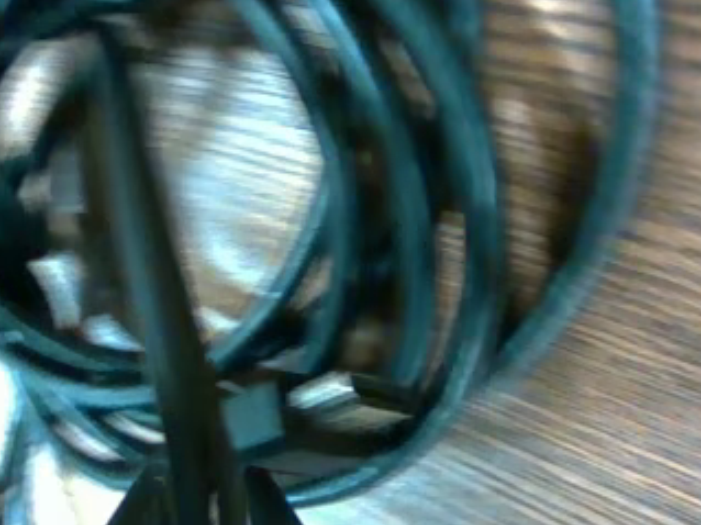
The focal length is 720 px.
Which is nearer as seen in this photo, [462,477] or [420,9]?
[420,9]

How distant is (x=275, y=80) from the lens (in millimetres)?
110

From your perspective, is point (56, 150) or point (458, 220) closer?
point (458, 220)

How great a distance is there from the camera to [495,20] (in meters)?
0.093

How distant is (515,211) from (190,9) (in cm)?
6.0

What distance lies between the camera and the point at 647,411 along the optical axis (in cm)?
10.2

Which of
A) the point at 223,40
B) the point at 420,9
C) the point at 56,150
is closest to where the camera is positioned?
the point at 420,9

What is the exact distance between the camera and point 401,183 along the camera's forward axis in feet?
0.316

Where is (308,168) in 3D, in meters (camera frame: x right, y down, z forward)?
(-0.007, -0.015, 0.113)

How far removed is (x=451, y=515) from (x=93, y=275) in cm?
8.2

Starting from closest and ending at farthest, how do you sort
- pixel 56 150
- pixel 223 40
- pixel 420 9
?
pixel 420 9 < pixel 223 40 < pixel 56 150

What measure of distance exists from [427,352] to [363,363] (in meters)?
0.012

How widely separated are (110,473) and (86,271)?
0.140ft

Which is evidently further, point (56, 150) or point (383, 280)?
point (56, 150)

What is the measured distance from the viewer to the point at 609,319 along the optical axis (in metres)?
0.100

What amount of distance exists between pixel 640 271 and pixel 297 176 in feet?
0.163

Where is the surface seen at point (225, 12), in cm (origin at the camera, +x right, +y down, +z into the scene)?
(-2.0, -4.0, 11.0)

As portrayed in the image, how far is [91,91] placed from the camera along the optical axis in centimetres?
12.5

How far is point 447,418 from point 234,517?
34 mm

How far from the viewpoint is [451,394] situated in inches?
4.04

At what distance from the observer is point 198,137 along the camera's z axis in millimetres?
122

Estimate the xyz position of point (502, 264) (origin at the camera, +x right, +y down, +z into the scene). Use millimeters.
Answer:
(19, 0, 97)

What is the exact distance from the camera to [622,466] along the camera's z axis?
0.350ft
